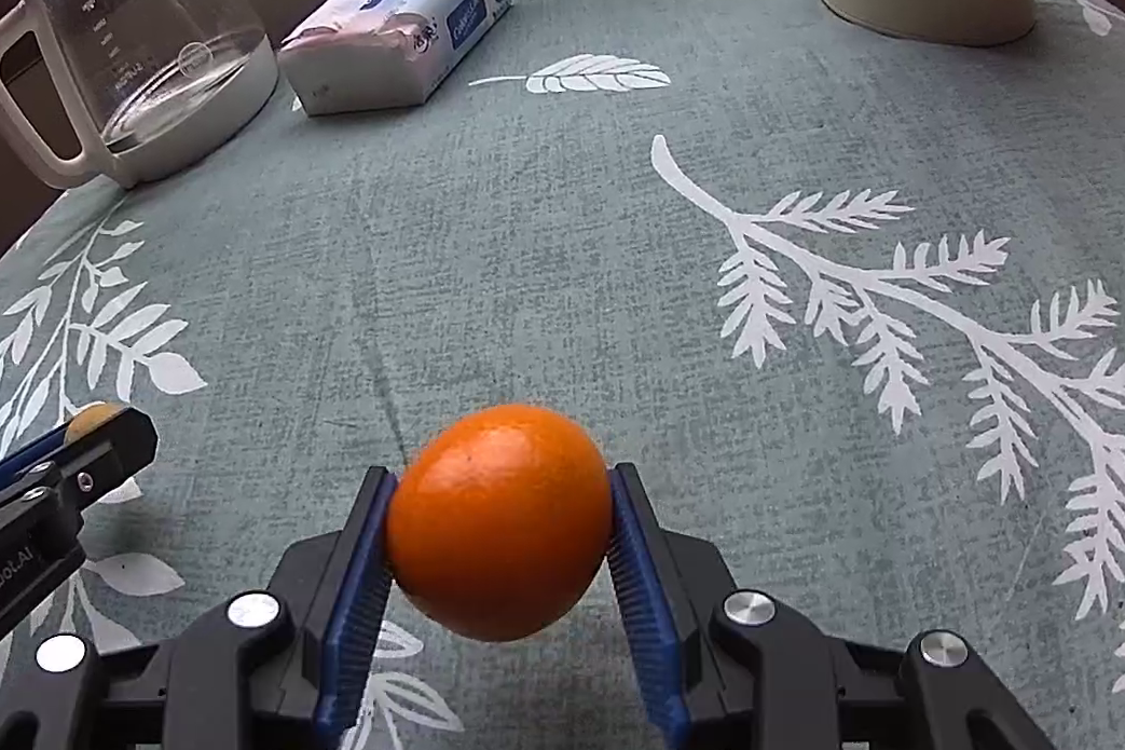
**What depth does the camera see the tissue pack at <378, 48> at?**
It's 320 mm away.

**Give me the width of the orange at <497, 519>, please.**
That'd be about 35 mm.

